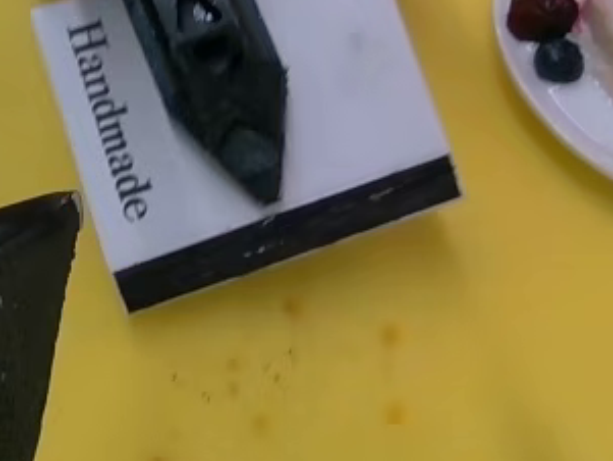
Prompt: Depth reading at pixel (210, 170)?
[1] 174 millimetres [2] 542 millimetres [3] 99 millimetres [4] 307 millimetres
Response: 1

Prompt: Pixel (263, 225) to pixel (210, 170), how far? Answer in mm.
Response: 17 millimetres

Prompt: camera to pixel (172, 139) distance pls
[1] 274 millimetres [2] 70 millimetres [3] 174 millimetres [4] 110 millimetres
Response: 3

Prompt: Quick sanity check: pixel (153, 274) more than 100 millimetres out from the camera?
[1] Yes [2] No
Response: 1

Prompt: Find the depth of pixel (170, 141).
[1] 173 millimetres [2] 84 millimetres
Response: 1

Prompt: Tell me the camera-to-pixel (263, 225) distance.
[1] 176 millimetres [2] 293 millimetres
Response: 1

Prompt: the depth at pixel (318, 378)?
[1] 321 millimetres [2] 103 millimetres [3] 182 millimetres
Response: 3

